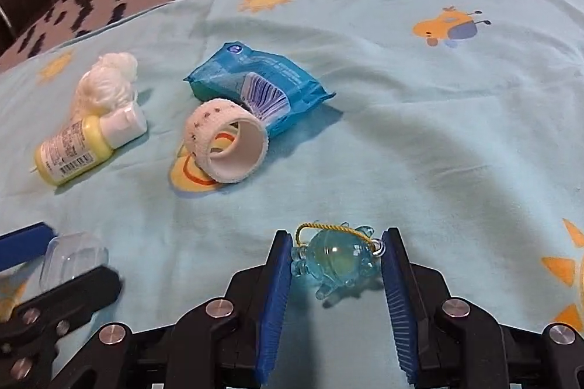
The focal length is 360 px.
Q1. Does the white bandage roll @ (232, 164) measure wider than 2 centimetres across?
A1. Yes.

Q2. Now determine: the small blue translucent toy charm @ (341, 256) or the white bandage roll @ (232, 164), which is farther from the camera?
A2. The white bandage roll.

